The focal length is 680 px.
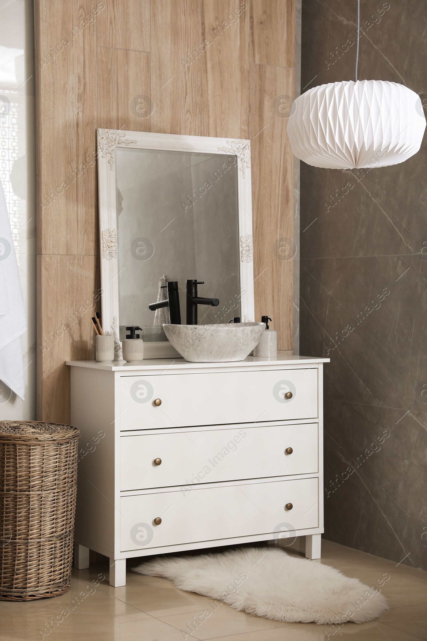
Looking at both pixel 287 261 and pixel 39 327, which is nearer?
pixel 39 327

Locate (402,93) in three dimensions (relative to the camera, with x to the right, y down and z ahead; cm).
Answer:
(54, -65, 196)

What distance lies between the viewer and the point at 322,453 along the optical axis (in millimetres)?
2783

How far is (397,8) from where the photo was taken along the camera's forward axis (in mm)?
2842

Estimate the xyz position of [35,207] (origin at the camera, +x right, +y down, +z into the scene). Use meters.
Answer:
(-0.72, -0.45, 2.75)

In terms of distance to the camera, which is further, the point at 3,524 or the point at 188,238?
the point at 188,238

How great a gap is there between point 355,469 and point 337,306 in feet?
2.43

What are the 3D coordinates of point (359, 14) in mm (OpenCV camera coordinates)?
(654, -1364, 3057)

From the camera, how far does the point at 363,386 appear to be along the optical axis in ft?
9.90

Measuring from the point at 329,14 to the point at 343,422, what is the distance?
191 centimetres

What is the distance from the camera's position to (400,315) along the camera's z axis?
2.81 meters

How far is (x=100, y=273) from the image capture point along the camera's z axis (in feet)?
9.18

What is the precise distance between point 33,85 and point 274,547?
7.12 ft

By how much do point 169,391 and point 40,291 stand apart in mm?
686

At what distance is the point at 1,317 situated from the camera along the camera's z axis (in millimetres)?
2588

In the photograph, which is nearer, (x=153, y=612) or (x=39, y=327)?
(x=153, y=612)

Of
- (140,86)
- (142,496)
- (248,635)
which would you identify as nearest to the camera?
(248,635)

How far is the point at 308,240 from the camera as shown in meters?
3.37

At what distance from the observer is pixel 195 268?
2938 millimetres

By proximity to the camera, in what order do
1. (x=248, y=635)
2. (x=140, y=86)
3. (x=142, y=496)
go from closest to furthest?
(x=248, y=635) → (x=142, y=496) → (x=140, y=86)

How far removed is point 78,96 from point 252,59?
34.1 inches

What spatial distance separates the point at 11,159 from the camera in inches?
107

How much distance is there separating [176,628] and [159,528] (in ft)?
1.38
